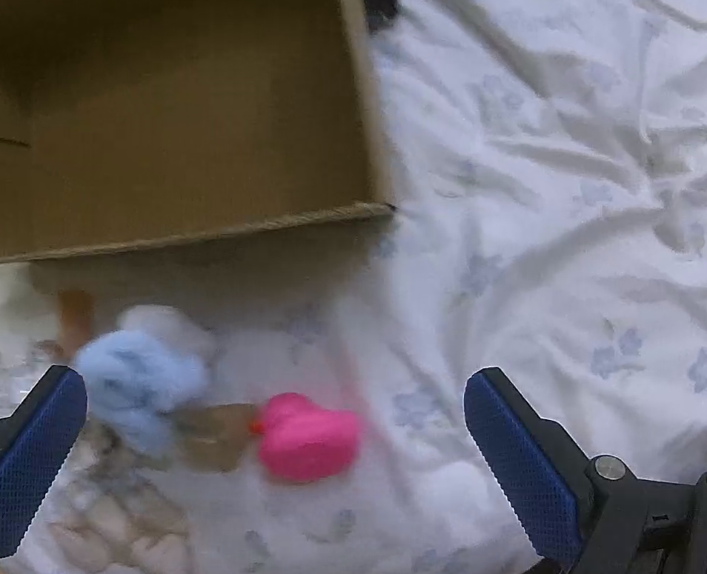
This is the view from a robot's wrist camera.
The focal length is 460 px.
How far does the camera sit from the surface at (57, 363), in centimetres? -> About 26.1 cm.
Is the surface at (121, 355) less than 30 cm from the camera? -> Yes.
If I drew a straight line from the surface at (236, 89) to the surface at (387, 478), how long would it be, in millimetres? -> Somewhere around 240 mm.
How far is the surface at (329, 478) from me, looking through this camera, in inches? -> The depth is 8.6 in.
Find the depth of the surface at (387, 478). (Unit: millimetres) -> Estimated at 213 mm.
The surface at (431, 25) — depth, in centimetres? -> I'd estimate 27.5 cm.
